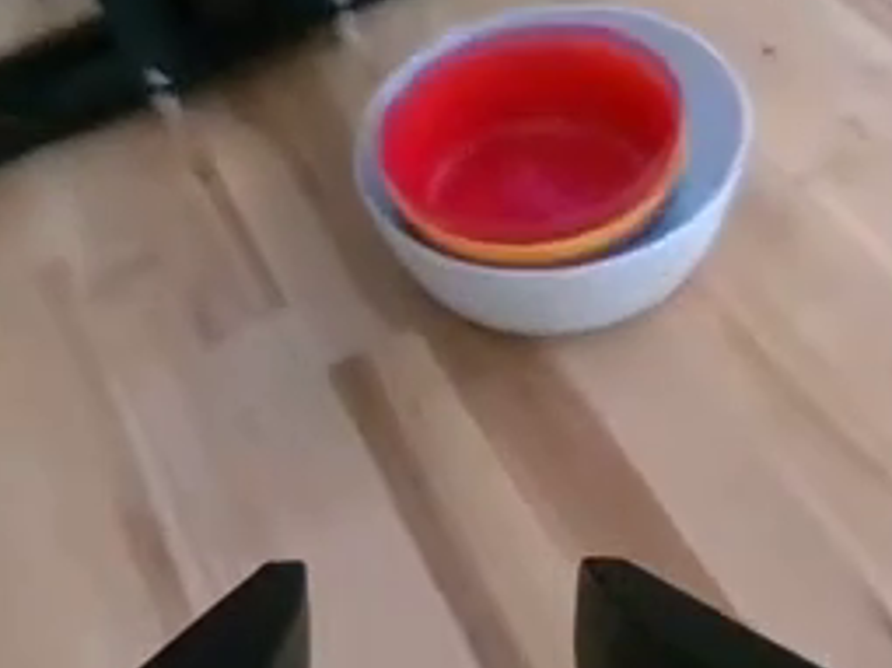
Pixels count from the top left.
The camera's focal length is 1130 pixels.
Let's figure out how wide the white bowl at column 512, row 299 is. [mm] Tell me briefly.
It's about 151 mm across.
